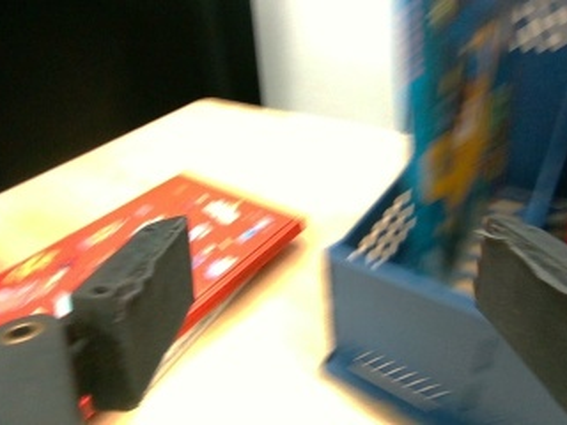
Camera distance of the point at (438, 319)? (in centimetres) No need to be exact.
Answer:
Roughly 17 centimetres from the viewpoint.
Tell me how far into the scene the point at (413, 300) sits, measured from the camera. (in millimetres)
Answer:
It's 174 millimetres away.
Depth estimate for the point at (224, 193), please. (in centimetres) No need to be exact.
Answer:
About 38 centimetres.
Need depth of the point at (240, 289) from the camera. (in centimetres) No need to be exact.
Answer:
30 centimetres from the camera.
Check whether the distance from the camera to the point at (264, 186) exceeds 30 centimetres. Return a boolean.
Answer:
True
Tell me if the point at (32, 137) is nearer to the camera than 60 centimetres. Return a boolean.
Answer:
False
